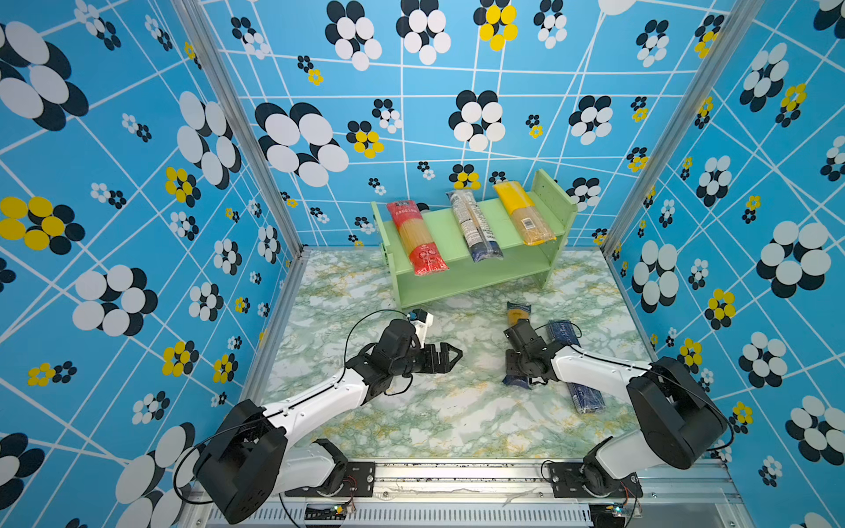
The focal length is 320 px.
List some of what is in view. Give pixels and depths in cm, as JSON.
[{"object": "yellow spaghetti package", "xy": [534, 230], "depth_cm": 84.5}, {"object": "red spaghetti package", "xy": [425, 257], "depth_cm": 76.9}, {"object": "green two-tier wooden shelf", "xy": [526, 266], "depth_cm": 99.1}]
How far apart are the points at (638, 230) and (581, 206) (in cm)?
20.1
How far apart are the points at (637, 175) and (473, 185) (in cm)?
51.3
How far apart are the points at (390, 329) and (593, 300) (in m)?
0.755
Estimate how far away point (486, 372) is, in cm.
92.0
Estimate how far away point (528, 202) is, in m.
0.925
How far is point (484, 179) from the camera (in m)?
1.053
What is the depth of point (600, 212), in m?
1.131
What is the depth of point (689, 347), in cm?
87.2
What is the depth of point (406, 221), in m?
0.864
